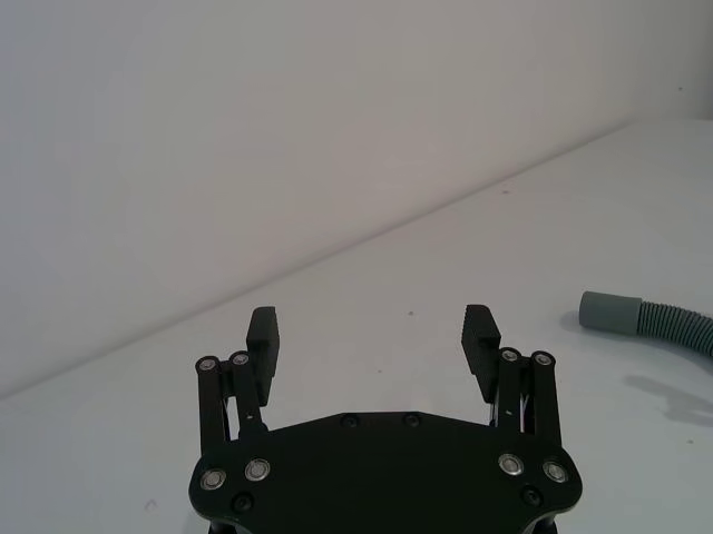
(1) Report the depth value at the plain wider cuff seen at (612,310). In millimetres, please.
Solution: 347
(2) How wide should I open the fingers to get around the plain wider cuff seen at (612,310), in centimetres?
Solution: 3
